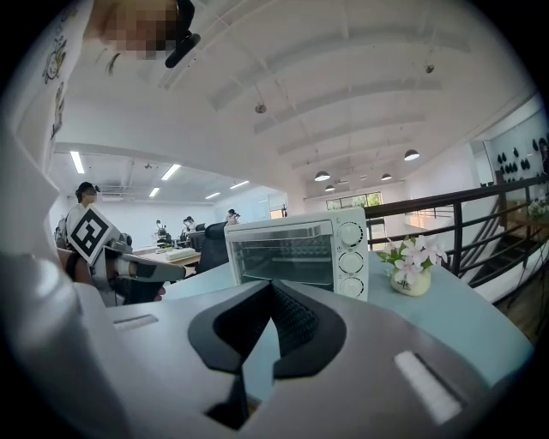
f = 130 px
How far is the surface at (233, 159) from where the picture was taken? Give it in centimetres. Approx. 305.5 centimetres.
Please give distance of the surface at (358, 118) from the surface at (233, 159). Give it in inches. Approx. 144.7 inches.
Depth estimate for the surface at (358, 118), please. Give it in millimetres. Approx. 2760 millimetres.
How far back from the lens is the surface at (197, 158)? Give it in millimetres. Approx. 2285 millimetres.
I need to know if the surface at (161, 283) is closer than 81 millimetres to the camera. No.
